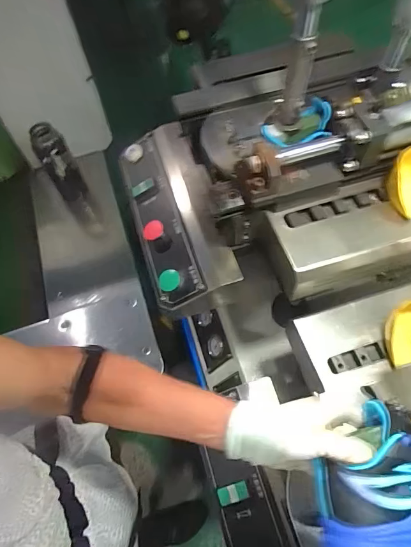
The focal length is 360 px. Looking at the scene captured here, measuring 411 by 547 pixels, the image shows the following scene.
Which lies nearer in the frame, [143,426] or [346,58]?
[143,426]

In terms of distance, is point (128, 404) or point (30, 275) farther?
point (30, 275)

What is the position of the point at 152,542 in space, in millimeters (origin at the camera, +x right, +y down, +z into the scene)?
(-173, 888, 1184)

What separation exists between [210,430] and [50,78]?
41.60 inches

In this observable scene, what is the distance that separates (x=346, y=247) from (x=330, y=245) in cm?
2.2

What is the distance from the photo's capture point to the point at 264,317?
825mm

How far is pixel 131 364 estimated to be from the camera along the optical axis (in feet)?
1.36

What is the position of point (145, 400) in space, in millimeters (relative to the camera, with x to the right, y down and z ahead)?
(-67, 140, 397)

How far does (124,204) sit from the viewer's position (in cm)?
115.2

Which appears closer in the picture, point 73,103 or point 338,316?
point 338,316

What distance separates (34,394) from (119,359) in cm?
9.3

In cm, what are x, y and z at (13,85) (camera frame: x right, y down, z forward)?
(-57.3, -56.1, 107.0)

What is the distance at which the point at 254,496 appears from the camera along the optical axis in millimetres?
567

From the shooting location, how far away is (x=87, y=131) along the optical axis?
1152 mm

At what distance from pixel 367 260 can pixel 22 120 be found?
3.725ft

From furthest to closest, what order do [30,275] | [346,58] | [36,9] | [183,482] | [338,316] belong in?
[183,482], [30,275], [36,9], [346,58], [338,316]

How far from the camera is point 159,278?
0.65 m

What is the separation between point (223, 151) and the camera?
61.6 cm

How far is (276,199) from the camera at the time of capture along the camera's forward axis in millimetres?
542

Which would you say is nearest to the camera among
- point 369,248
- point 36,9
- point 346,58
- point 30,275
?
point 369,248

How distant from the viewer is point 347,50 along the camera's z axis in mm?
732

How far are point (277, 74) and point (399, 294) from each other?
466 mm

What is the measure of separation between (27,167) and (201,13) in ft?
2.19
